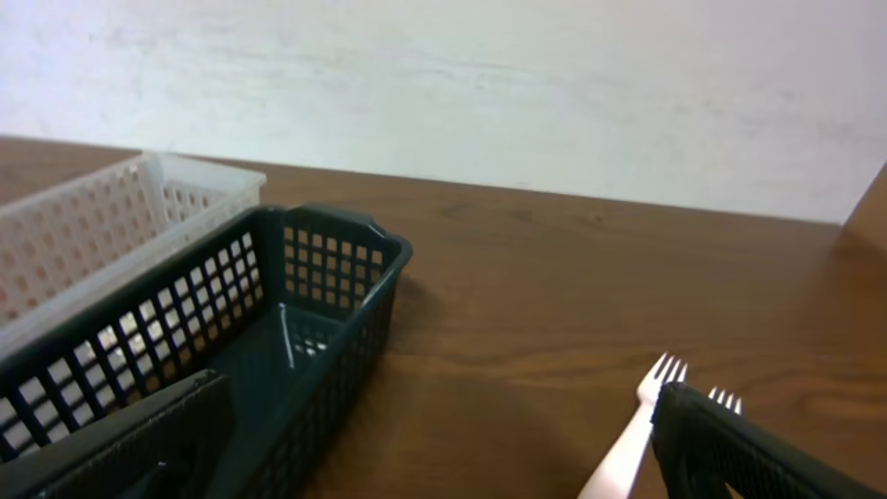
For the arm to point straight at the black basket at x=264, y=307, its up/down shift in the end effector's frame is 0.118 m down.
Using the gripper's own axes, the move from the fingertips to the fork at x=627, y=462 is 0.115 m right, 0.163 m down and 0.124 m forward.
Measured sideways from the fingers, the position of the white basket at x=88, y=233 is 0.268 m left.
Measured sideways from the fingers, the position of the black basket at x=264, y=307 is 0.139 m left.
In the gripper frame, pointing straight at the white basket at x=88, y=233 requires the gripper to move down.
